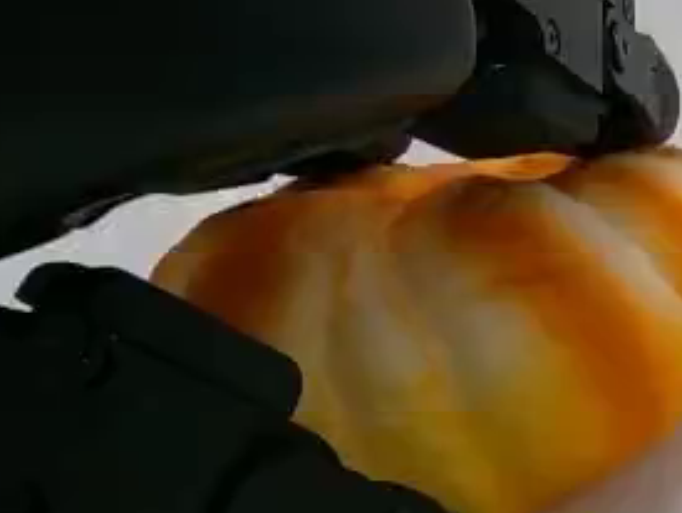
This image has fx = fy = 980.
> Tell me how far it is between the orange-and-white striped bread @ (x=502, y=308) and the surface at (x=383, y=239).
0.018 metres.
> Is the surface at (x=551, y=444) less than 0.3 metres from the camera? Return a boolean.
True
> Would you say the orange-and-white striped bread @ (x=502, y=308) lies more than 0.18 metres from where the camera is? Return a boolean.
False
> distance the surface at (x=559, y=229) and the surface at (x=514, y=372)
0.021 metres.
> For this image, is the surface at (x=559, y=256) less than 0.2 metres away from the camera? Return a boolean.
True
> Estimate the distance that separates the surface at (x=606, y=504) and the surface at (x=348, y=291).
0.054 metres.
